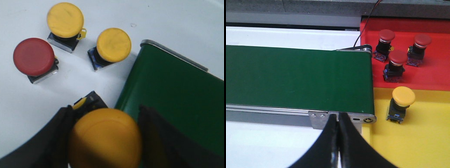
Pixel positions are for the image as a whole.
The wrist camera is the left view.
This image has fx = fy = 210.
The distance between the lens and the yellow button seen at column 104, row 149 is 4.1 in.
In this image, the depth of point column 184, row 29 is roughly 12.9 in.
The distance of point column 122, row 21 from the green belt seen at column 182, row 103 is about 5.8 in.
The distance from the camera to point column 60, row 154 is 3.7 in.
